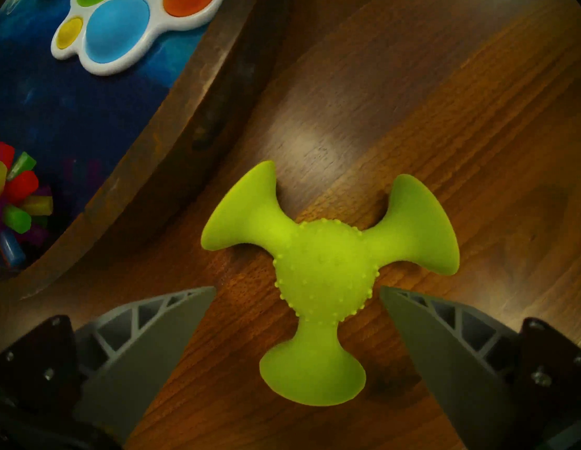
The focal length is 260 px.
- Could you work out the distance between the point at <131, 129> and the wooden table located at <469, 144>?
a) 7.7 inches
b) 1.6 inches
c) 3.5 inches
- a) 7.7 inches
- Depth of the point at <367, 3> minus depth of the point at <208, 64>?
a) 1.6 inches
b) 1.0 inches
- a) 1.6 inches
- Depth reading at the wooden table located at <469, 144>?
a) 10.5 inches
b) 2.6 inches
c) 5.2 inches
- c) 5.2 inches
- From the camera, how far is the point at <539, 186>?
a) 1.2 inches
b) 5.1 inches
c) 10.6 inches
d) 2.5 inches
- b) 5.1 inches
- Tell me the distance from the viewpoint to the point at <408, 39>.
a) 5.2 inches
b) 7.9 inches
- a) 5.2 inches
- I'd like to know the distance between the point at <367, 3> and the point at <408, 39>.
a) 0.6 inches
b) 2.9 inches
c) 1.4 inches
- c) 1.4 inches
